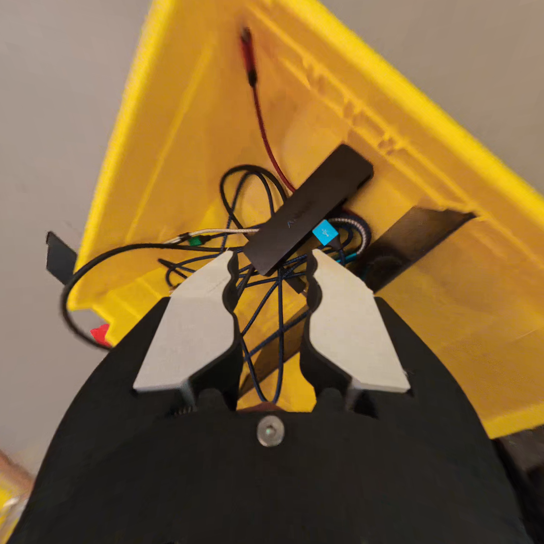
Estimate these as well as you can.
What's the distance to pixel (235, 368) from the camera position? ~2.9 inches
What's the distance to pixel (46, 127) from the camera position? ~9.5 inches
What's the distance to pixel (41, 182) from the camera position? ~10.8 inches
What's the distance to pixel (293, 163) from the camera position? ~7.1 inches
What's the distance to pixel (23, 12) from the camera position? ~8.0 inches
What's the distance to pixel (422, 370) from the camera position? ~2.6 inches
What's the camera depth reading for pixel (77, 53)? ~8.0 inches
